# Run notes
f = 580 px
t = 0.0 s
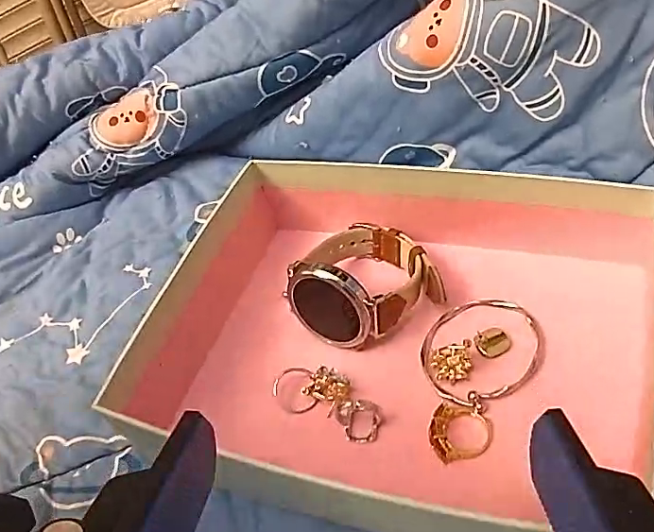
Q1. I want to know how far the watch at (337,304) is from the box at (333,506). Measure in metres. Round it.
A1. About 0.09 m.

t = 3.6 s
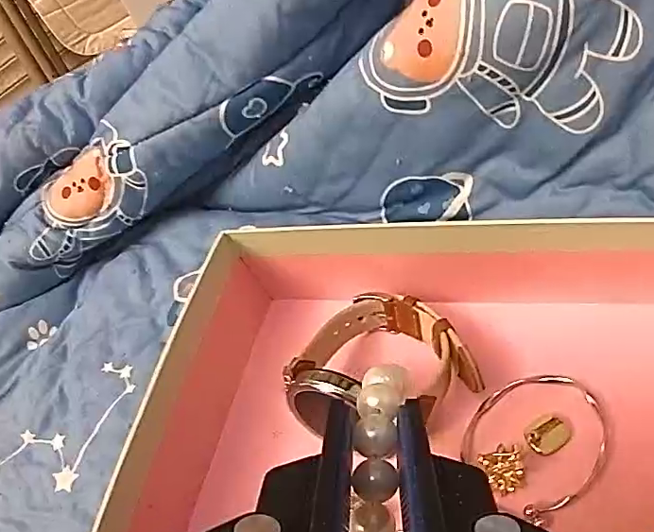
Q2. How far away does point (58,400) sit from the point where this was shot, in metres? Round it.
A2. Looks like 0.26 m.

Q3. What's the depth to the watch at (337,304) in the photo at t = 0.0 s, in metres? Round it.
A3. Depth: 0.24 m.

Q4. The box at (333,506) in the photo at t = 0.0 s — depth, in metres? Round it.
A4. I'd say 0.18 m.

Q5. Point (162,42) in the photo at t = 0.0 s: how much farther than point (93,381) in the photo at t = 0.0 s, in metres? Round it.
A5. It's 0.09 m farther away.

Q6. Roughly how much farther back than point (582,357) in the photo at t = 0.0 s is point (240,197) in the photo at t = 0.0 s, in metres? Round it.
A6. About 0.06 m.

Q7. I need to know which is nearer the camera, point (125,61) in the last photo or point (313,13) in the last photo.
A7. Pretty sure it's point (313,13) in the last photo.

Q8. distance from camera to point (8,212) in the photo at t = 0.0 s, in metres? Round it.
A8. About 0.34 m from the camera.

